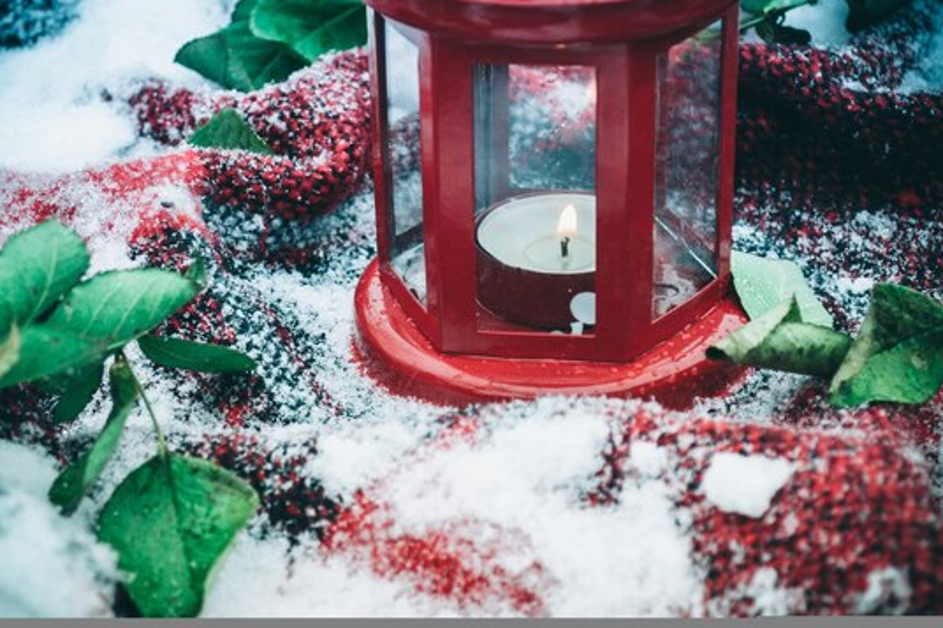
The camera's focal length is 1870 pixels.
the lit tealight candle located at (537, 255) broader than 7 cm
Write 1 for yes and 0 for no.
0
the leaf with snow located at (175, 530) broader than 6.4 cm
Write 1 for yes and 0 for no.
0
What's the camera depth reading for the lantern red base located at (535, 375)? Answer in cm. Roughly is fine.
54 cm.
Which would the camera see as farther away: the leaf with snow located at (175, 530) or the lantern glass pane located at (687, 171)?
The lantern glass pane.
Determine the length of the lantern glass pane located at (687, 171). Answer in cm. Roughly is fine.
8 cm.
